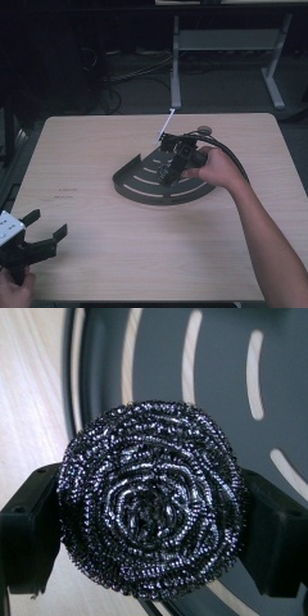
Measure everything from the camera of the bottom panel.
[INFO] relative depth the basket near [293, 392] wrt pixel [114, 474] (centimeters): 11.8
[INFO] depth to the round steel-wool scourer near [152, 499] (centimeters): 6.9
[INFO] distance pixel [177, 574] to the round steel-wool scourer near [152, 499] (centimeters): 2.2
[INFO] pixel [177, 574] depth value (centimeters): 7.5
